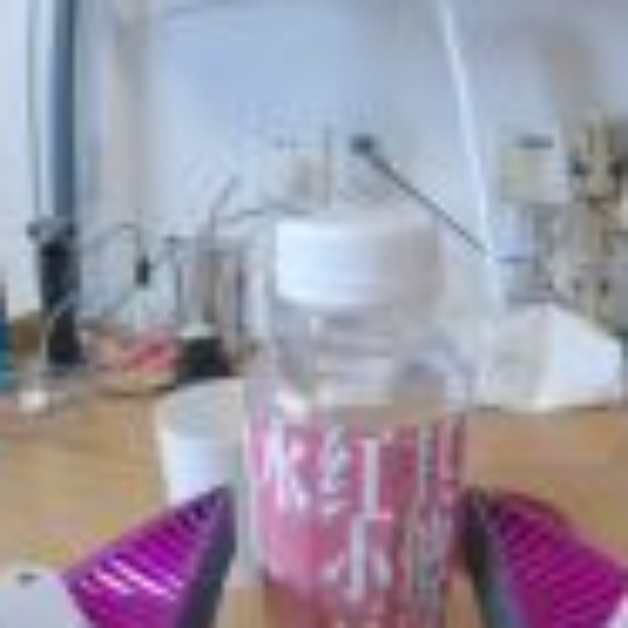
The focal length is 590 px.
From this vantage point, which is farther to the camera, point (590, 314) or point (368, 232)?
point (590, 314)

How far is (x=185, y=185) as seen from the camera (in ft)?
2.249

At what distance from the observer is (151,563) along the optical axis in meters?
0.116

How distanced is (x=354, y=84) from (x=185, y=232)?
0.266 meters

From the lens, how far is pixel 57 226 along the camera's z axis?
534 millimetres

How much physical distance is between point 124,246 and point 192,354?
0.894ft

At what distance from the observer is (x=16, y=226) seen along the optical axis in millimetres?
744

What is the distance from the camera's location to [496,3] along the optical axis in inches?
23.07

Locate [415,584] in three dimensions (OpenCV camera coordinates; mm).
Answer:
(23, 64, 127)

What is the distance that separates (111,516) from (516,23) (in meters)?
0.631

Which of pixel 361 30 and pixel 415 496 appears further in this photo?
pixel 361 30

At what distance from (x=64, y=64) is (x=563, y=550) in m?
0.720

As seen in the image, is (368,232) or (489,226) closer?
(368,232)

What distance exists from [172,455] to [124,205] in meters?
0.515

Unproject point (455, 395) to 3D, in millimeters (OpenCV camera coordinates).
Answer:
(30, 18, 123)

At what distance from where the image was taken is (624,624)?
0.268 feet

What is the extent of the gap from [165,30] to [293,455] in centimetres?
66.5

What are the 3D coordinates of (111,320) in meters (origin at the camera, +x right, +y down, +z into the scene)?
(-0.251, 0.011, 0.704)

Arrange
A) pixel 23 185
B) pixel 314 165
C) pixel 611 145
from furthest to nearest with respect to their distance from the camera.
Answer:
pixel 23 185, pixel 314 165, pixel 611 145

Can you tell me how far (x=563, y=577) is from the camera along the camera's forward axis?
0.105 metres

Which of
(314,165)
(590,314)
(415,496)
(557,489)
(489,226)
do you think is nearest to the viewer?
(415,496)

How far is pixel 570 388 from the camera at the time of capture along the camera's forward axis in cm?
45.3

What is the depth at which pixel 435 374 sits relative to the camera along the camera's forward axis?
12.3 centimetres
